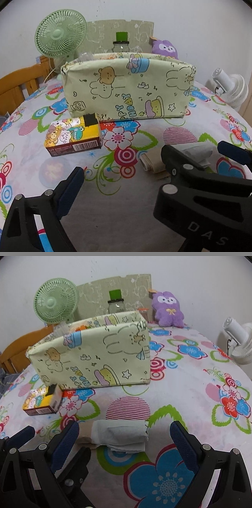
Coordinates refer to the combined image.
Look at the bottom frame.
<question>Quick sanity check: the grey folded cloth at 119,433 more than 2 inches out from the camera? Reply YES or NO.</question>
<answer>YES</answer>
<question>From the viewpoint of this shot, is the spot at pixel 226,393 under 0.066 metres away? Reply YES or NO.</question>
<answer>NO</answer>
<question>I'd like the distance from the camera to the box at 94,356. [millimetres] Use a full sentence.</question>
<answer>From where the picture was taken, the box at 94,356 is about 155 millimetres away.</answer>
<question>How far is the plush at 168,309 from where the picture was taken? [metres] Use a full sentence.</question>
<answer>The plush at 168,309 appears at a camera distance of 0.426 metres.</answer>
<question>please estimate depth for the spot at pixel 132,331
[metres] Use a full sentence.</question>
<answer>Measured from the camera, the spot at pixel 132,331 is 0.131 metres away.</answer>
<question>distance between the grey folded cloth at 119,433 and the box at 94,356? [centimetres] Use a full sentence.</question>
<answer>The grey folded cloth at 119,433 and the box at 94,356 sit about 10.2 centimetres from each other.</answer>
